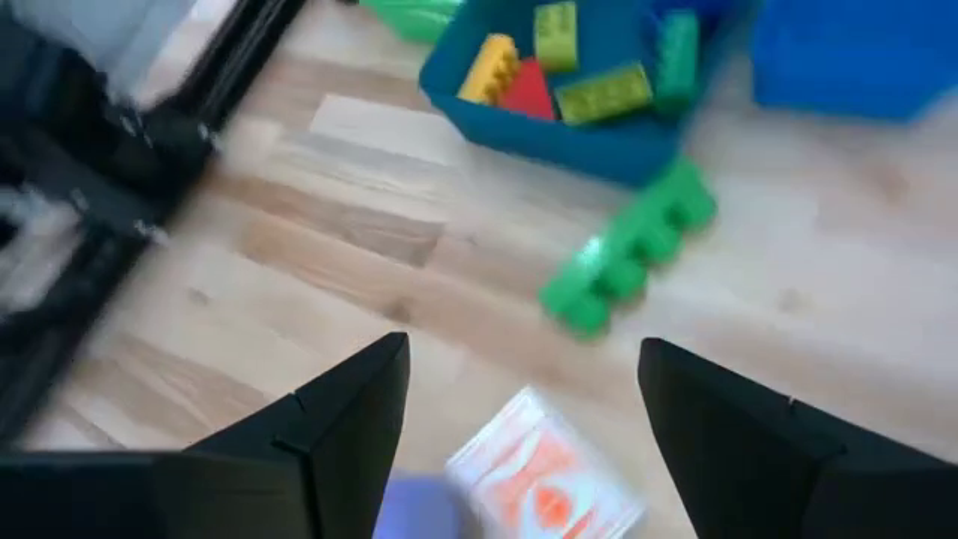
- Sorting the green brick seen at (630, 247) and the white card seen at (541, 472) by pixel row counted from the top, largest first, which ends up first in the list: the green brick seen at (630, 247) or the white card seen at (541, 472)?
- The white card
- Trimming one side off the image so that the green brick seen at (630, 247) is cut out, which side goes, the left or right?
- Right
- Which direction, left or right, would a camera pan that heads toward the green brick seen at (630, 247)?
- Right
